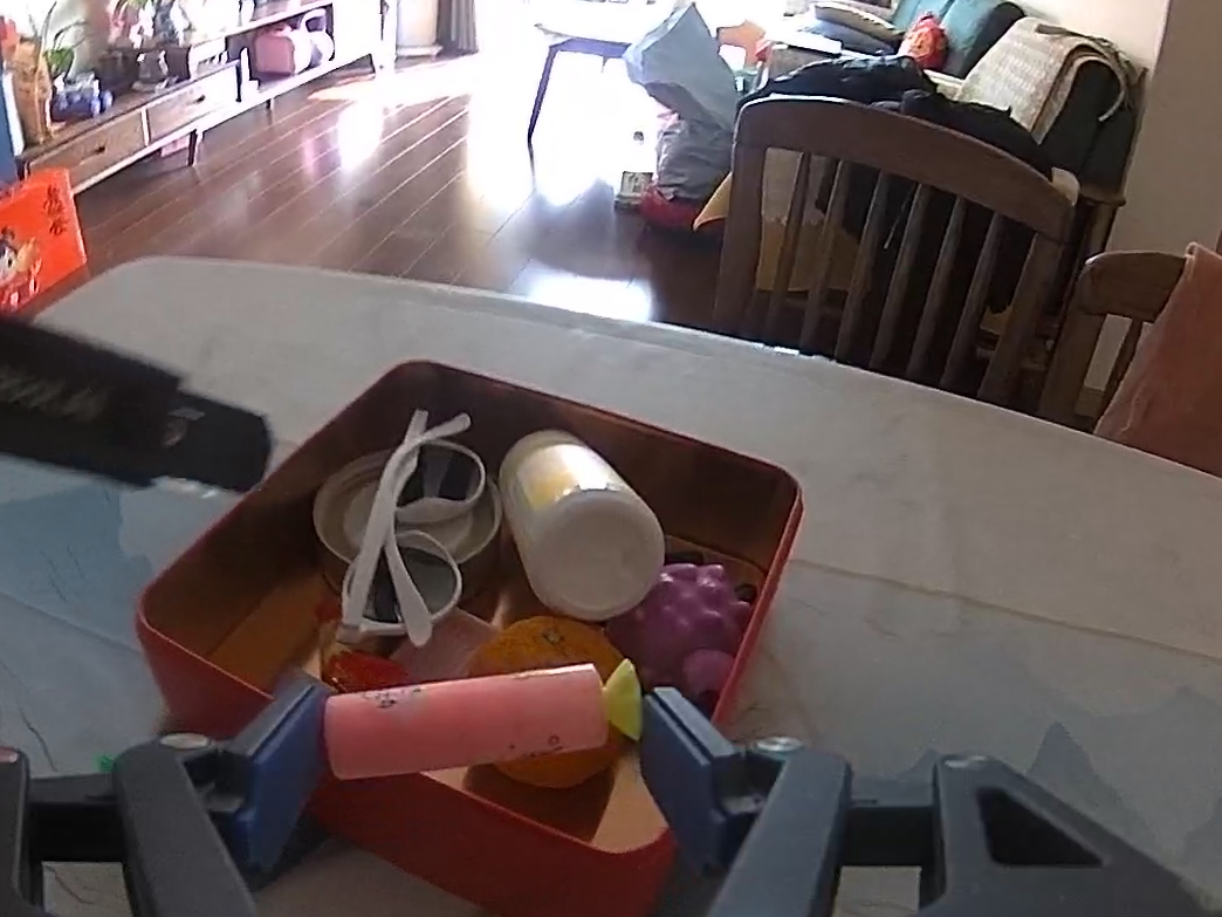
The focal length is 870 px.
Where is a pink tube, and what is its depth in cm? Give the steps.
Position in the image: (436, 726)
Edge pixels: (459, 681), (470, 764)
Size in pixels = sqrt((470 - 459)^2 + (764 - 681)^2) = 84 px
Real size: about 1.4 cm
Depth = focal length * real size / size in pixels = 870 * 1.4 / 84 = 14.5 cm
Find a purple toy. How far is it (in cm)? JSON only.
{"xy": [695, 610], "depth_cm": 28.2}
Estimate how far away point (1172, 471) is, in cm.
43.4
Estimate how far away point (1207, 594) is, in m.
0.353
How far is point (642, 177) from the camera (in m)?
2.497
